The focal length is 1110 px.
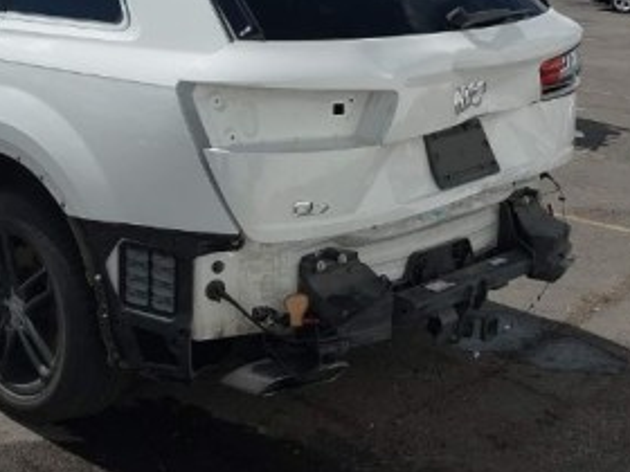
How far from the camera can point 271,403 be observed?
161 inches

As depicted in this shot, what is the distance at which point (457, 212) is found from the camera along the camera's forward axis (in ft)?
11.9

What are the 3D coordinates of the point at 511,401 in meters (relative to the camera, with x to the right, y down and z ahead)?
(0.72, 0.60, 4.29)

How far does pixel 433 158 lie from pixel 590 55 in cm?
1292

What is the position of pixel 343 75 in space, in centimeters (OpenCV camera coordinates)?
(8, -44, 302)

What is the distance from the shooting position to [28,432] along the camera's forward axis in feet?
12.1

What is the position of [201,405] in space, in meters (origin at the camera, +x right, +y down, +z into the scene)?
(-0.41, 0.60, 4.01)

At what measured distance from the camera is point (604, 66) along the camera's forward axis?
14.5 meters

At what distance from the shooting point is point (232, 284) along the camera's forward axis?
120 inches

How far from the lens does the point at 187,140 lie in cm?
292

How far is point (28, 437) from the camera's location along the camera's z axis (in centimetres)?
367

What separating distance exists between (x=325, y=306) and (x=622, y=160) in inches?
237

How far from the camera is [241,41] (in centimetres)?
297

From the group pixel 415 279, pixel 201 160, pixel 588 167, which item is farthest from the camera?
pixel 588 167

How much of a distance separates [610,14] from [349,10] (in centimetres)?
2094

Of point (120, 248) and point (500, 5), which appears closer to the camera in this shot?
point (120, 248)

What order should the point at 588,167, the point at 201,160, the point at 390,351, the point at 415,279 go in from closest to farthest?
the point at 201,160, the point at 415,279, the point at 390,351, the point at 588,167

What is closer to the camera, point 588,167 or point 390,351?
point 390,351

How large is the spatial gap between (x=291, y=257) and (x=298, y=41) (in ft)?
1.97

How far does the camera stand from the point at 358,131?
312 centimetres

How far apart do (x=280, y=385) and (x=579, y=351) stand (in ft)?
6.71

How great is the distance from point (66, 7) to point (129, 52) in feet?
1.38

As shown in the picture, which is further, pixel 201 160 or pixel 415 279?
pixel 415 279
